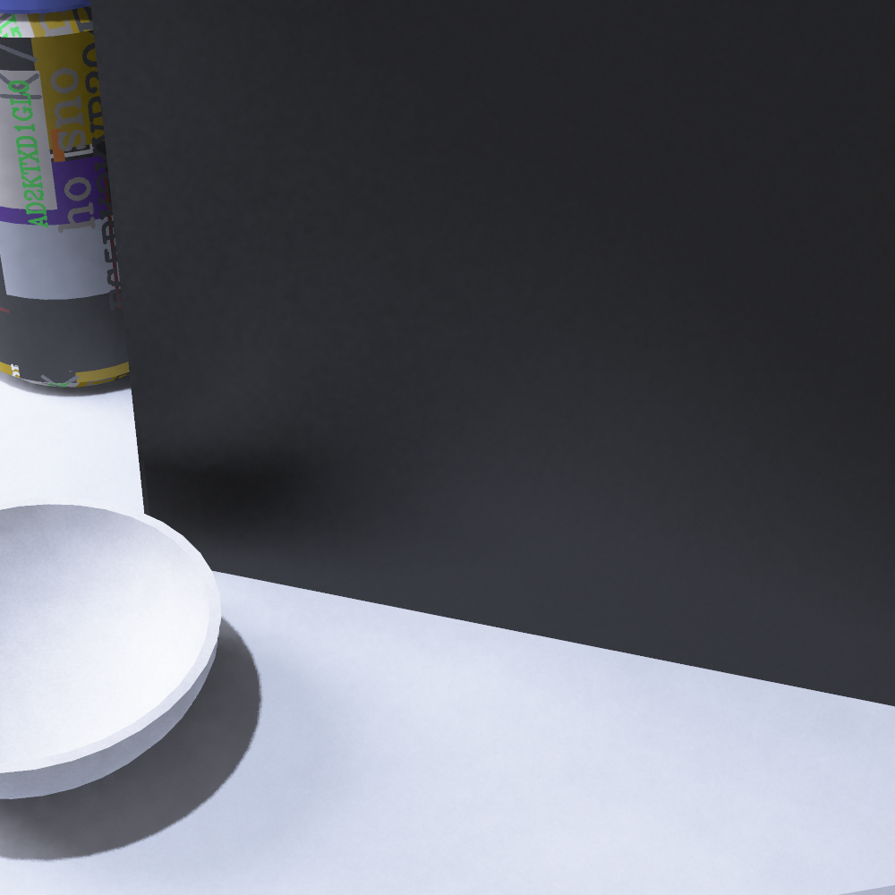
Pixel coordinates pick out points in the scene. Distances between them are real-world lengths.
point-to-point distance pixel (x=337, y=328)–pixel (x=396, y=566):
8 cm
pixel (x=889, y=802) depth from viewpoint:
38 cm
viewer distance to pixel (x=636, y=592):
41 cm
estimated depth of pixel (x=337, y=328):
38 cm
